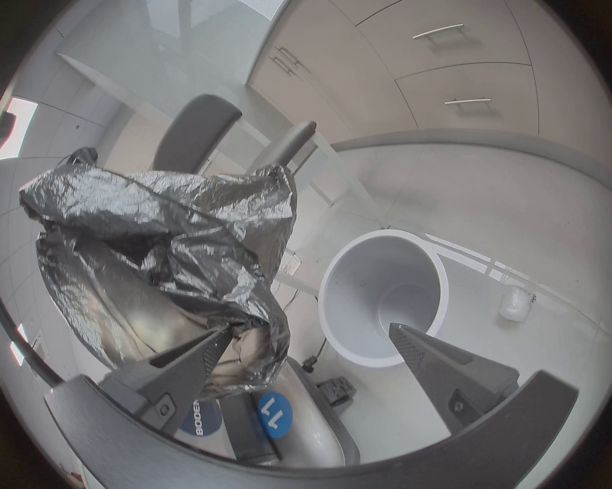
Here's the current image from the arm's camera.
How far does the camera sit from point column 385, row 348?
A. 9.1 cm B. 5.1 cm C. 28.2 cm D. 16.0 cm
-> C. 28.2 cm
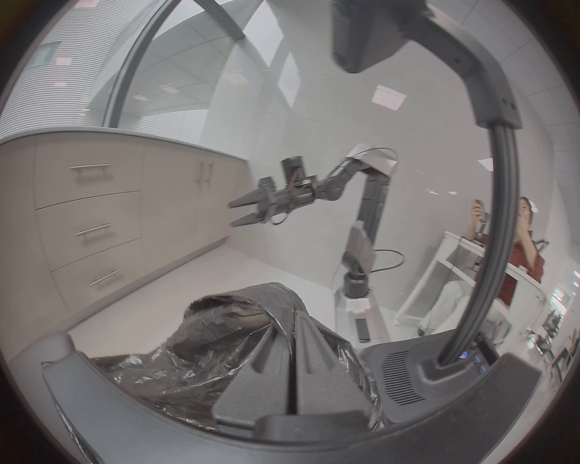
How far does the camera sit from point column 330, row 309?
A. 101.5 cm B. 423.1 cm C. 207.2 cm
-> A. 101.5 cm
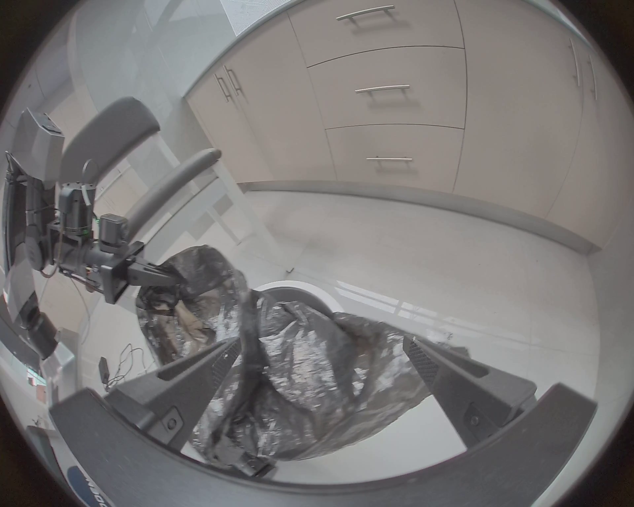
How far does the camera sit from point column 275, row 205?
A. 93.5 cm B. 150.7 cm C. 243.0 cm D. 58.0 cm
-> A. 93.5 cm
